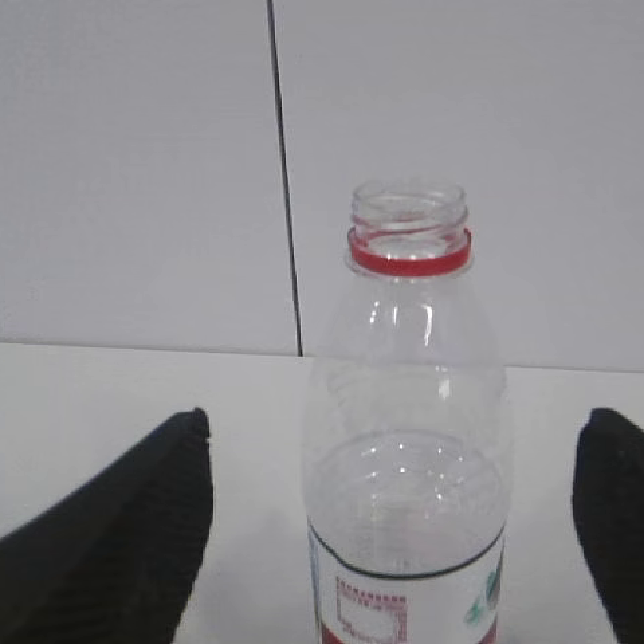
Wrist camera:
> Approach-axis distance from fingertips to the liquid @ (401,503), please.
About 37 mm.
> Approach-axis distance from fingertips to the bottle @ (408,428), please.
About 42 mm.
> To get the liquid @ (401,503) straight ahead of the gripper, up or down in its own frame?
Down.
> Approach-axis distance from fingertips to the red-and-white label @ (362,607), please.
About 34 mm.
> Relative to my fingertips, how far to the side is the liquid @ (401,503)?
4 mm right.
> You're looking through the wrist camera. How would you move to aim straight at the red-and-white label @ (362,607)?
7 mm left / 83 mm down.
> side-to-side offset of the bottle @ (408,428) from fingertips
6 mm right.
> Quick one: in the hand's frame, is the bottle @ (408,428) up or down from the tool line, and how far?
29 mm down.
